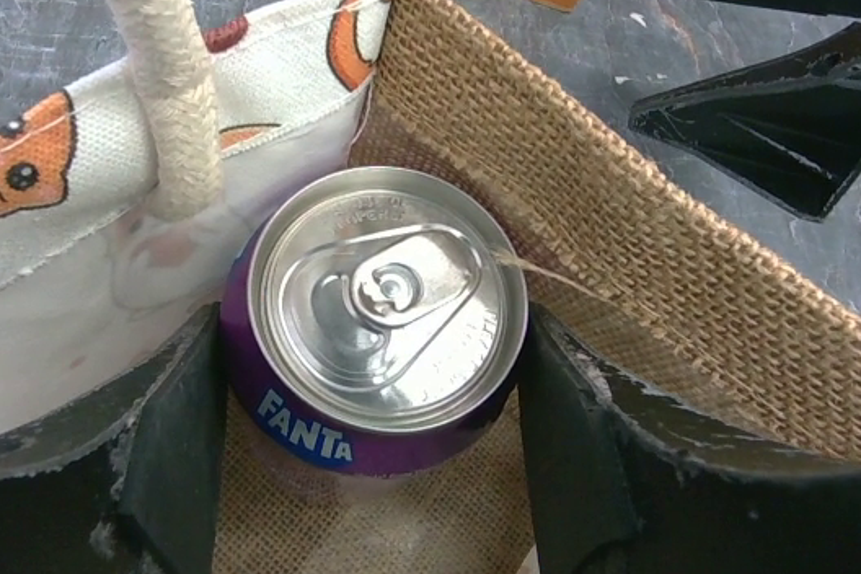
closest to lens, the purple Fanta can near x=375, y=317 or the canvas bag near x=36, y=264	the canvas bag
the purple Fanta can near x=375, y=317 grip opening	6.0 cm
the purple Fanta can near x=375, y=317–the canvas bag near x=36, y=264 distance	5.7 cm
